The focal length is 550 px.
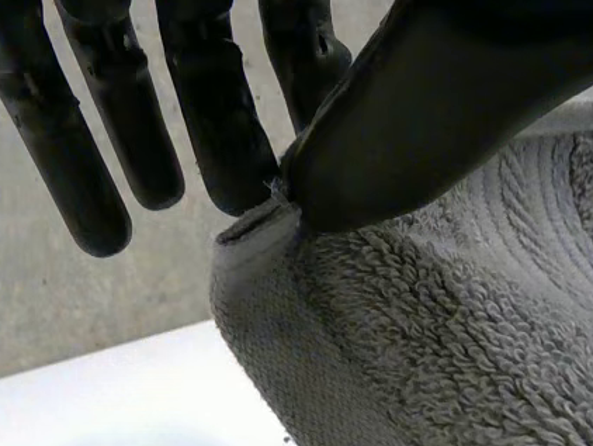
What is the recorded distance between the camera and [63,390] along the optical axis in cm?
36.8

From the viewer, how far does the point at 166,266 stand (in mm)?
470

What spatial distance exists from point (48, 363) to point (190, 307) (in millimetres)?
125

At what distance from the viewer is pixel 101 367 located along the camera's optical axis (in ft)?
1.317

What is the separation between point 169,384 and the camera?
13.37 inches

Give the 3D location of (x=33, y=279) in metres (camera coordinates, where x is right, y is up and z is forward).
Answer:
(-0.212, -0.045, 0.432)

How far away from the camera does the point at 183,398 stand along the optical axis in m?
0.316

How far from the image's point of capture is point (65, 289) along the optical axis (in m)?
0.442

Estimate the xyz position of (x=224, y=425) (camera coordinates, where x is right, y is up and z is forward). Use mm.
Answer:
(-37, -104, 275)

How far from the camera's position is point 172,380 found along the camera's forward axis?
34.7 centimetres

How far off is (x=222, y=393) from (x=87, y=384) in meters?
0.115

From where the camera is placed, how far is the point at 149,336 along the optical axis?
466mm

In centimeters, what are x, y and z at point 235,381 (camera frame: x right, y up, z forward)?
(-3.7, -9.7, 32.9)

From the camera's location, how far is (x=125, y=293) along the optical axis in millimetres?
459
